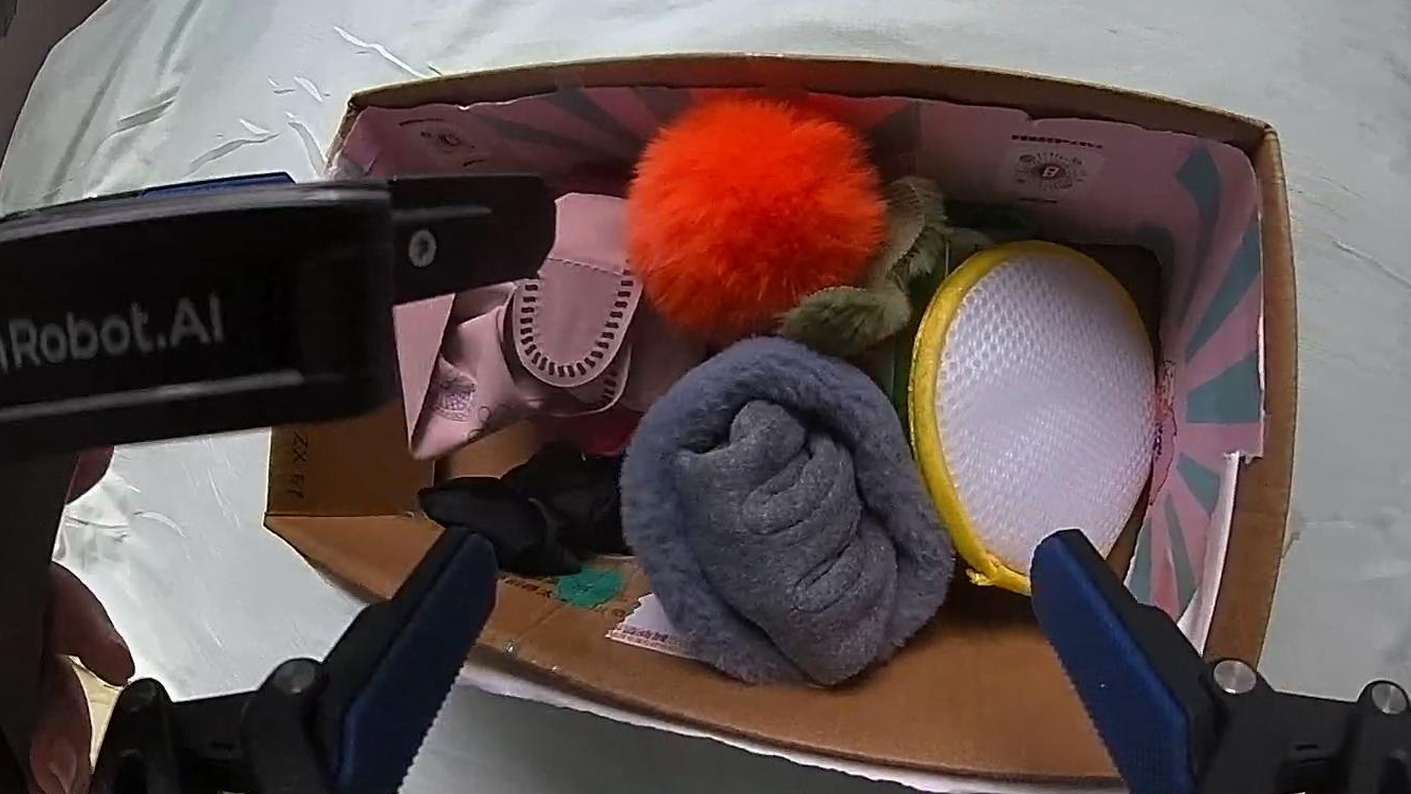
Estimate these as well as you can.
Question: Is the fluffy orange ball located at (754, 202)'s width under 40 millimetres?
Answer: No

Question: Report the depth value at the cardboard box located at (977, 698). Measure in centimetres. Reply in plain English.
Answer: The cardboard box located at (977, 698) is at a depth of 13.9 centimetres.

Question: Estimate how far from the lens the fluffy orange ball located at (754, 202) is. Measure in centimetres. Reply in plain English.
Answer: From where the picture was taken, the fluffy orange ball located at (754, 202) is about 14.4 centimetres away.

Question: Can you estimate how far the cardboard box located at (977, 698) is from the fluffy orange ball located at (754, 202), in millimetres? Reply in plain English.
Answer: Straight-line distance, the fluffy orange ball located at (754, 202) to the cardboard box located at (977, 698): 132 millimetres.

